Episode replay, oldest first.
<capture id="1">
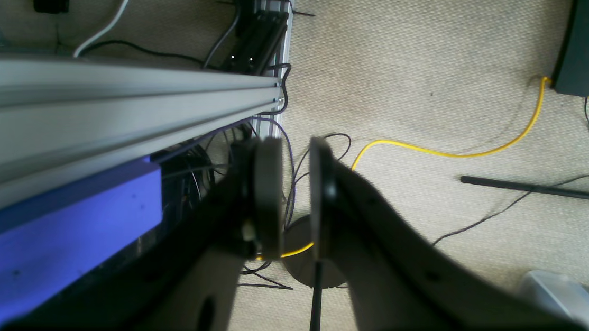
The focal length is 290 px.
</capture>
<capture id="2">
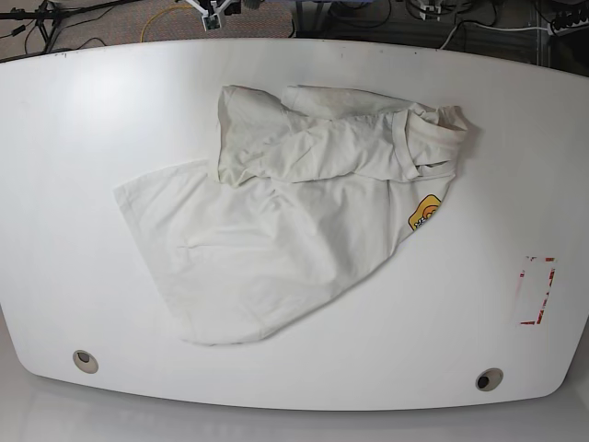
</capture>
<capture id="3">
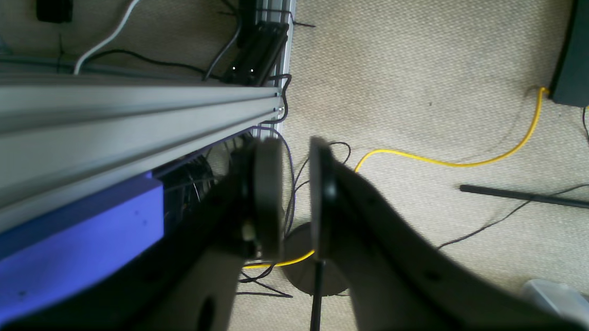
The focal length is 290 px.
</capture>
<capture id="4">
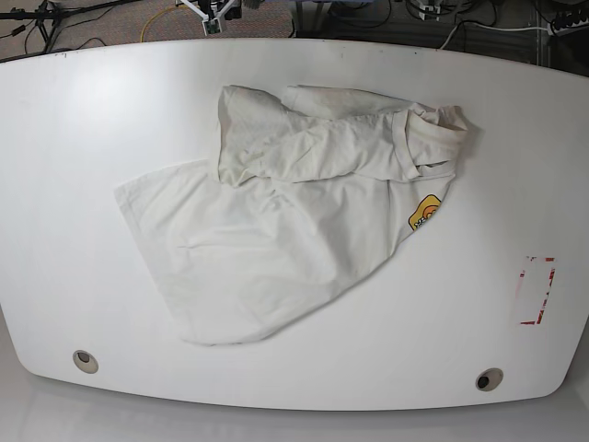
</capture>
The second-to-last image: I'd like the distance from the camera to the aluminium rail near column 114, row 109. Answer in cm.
16.4
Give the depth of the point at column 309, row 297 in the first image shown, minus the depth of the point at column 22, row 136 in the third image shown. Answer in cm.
70.2
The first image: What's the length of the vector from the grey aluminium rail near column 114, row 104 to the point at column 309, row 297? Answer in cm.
78.8
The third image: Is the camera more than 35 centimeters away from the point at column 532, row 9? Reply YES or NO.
YES
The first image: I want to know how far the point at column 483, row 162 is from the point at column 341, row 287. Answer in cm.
47.6
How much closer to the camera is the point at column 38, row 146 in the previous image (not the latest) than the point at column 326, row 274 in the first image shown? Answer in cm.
63.9
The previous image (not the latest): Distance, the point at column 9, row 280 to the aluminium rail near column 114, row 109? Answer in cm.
9.5
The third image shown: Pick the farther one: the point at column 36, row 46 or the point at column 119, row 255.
point at column 36, row 46
